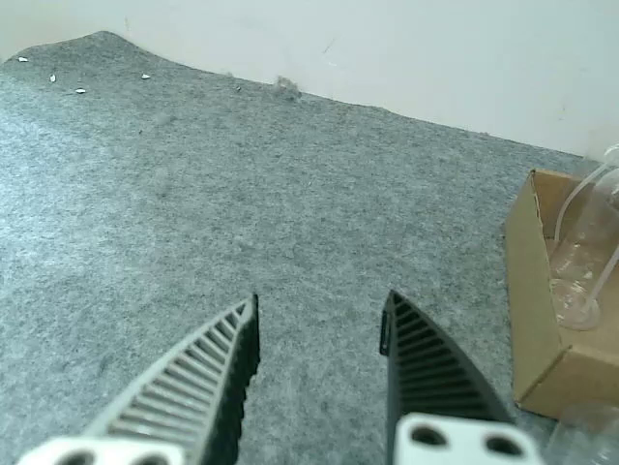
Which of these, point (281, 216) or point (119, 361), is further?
point (281, 216)

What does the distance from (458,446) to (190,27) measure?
528 mm

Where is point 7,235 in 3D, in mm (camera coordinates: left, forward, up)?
(200, 290, -1)

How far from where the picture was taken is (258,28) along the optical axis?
1.536 feet

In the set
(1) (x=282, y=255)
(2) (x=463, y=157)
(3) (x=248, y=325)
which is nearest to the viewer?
(3) (x=248, y=325)

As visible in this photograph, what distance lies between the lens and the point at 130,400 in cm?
8.3

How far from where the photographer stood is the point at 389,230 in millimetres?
322

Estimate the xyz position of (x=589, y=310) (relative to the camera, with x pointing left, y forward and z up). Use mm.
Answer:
(-176, 274, -48)

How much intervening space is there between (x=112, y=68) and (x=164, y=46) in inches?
2.67

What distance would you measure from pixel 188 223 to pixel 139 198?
49 mm

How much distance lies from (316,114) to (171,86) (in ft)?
0.537

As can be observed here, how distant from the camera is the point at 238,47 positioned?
19.27 inches

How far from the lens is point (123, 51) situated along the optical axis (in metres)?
0.517

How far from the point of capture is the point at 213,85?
19.20 inches

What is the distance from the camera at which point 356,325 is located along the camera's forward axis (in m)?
0.255

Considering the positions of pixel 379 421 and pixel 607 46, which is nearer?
pixel 379 421

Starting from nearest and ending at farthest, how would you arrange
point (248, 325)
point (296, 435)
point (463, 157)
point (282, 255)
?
1. point (248, 325)
2. point (296, 435)
3. point (282, 255)
4. point (463, 157)

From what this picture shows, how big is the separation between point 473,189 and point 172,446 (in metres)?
0.348

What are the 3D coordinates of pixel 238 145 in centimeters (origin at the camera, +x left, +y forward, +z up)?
(6.5, 39.8, 8.1)

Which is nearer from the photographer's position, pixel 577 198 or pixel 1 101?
pixel 577 198

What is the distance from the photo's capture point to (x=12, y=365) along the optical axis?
0.222 metres

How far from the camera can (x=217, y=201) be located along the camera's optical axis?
13.18 inches

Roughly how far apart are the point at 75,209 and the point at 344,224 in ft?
0.640
